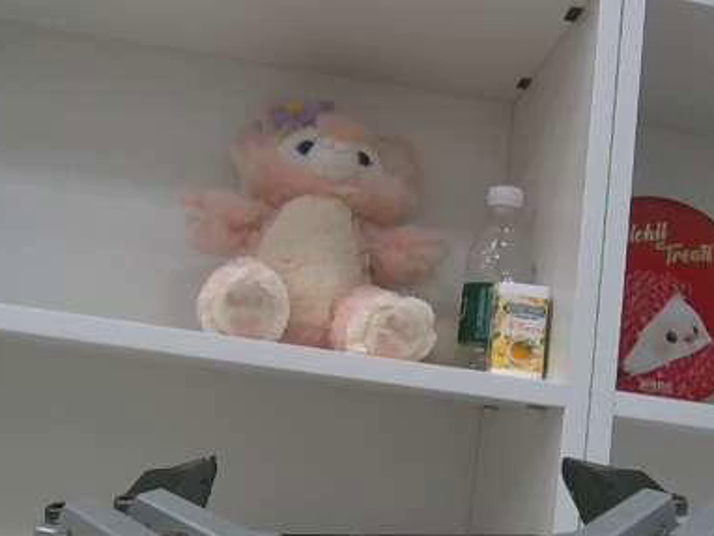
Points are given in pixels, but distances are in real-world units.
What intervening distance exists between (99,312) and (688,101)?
65.4 centimetres

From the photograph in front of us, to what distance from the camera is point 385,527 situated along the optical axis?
2.421ft

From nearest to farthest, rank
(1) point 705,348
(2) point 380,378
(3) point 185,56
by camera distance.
1. (2) point 380,378
2. (1) point 705,348
3. (3) point 185,56

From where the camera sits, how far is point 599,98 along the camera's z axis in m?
0.59

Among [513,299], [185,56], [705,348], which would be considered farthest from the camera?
[185,56]

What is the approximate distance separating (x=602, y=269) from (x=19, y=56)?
25.23 inches

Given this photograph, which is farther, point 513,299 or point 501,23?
point 501,23

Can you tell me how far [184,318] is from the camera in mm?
760

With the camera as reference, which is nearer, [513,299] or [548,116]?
[513,299]

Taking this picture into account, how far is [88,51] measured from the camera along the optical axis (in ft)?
2.63

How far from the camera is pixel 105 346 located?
52.3cm

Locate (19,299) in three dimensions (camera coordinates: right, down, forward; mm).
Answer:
(-347, 33, 749)

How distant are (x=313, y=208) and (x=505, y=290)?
19.5 cm

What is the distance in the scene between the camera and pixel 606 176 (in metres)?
0.57

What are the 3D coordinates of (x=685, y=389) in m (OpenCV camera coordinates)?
(0.324, 0.121, 0.715)

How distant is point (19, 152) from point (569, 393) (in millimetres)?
606

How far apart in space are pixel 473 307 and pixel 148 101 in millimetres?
420

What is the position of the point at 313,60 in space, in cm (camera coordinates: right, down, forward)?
(-4.7, -22.2, 79.5)

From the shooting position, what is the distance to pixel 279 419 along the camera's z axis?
2.463ft

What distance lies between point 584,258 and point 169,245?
1.406 feet

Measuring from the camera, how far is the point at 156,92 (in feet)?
2.63

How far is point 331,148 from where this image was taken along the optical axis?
2.276 feet

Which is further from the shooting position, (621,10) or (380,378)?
(621,10)
